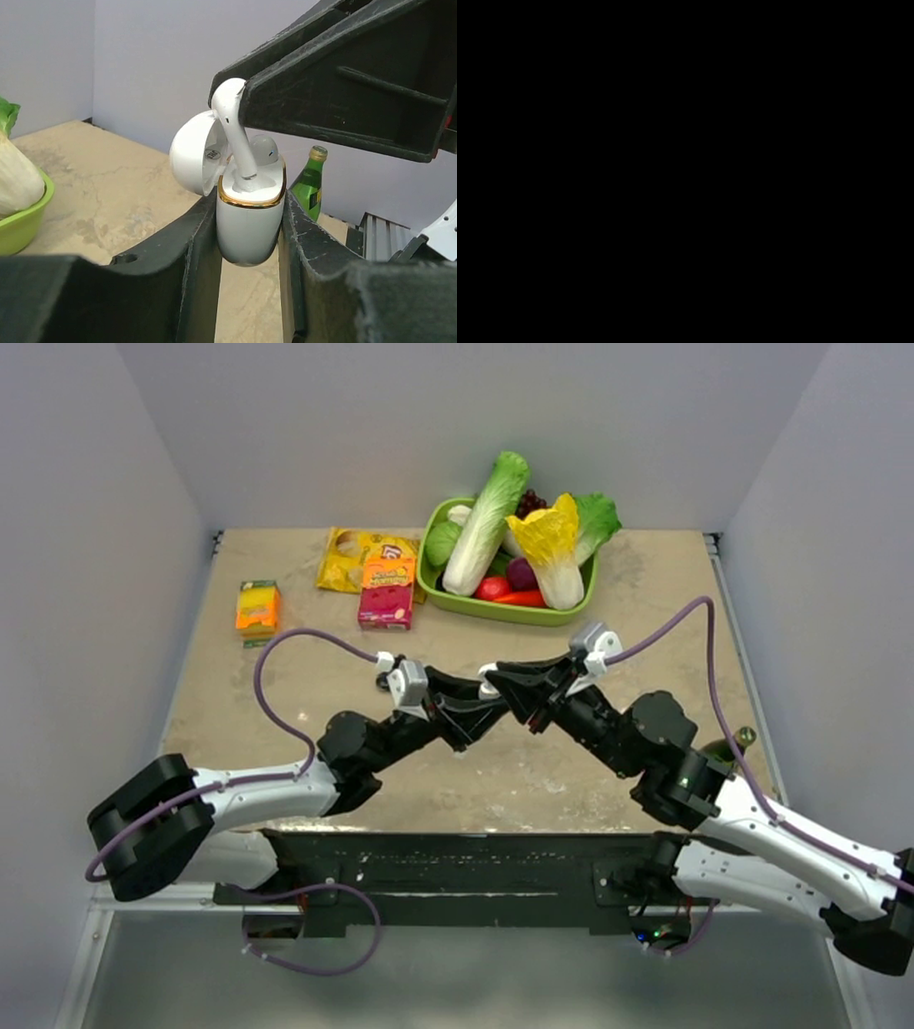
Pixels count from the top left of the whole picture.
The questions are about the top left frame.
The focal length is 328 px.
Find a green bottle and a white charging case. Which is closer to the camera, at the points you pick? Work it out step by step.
Green bottle: pixel (310, 179), depth ≈ 52.5 cm
White charging case: pixel (248, 226), depth ≈ 9.9 cm
Comparison: 9.9 < 52.5
Closer to the camera: white charging case
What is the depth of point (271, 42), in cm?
11.7
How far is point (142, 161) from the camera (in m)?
0.706
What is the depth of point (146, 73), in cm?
77.0
